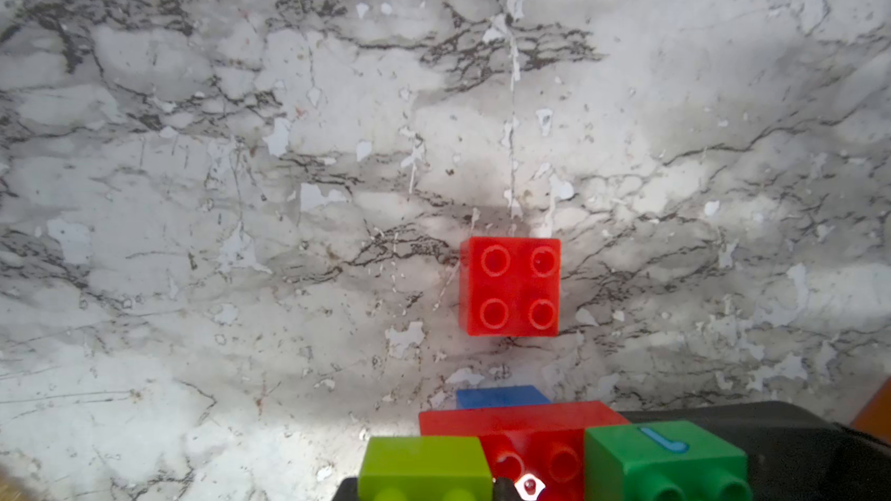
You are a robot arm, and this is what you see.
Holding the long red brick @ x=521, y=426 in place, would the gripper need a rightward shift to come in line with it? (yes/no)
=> yes
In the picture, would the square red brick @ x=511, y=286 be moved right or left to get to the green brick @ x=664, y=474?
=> right
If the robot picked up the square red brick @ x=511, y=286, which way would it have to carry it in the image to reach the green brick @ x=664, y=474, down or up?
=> down
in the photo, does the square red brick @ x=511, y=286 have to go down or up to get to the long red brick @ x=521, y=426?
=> down
